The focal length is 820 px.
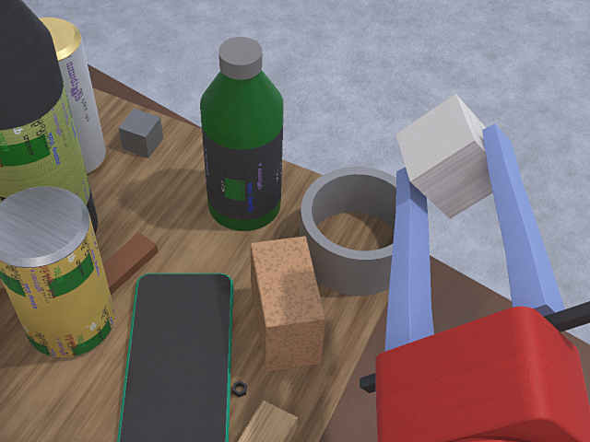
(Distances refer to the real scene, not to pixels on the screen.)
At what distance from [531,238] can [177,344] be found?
0.974ft

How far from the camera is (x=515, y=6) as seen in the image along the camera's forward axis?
2.003 meters

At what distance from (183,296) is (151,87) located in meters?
1.236

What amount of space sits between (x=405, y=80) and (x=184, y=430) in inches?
54.61

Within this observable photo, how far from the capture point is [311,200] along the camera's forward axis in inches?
24.87

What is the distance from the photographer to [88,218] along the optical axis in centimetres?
52.4

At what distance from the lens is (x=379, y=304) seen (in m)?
0.631

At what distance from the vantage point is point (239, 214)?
2.144ft

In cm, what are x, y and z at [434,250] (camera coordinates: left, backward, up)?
(-26.2, -153.1, -5.4)

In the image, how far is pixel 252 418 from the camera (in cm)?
54.6

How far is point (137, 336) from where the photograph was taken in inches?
23.51

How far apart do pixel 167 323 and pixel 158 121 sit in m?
0.197

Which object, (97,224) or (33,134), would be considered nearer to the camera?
(33,134)

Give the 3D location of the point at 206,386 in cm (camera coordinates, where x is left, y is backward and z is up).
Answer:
(6.3, -57.4, -11.7)

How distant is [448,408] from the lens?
344 mm

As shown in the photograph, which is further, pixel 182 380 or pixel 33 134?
pixel 182 380

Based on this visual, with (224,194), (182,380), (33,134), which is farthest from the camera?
(224,194)
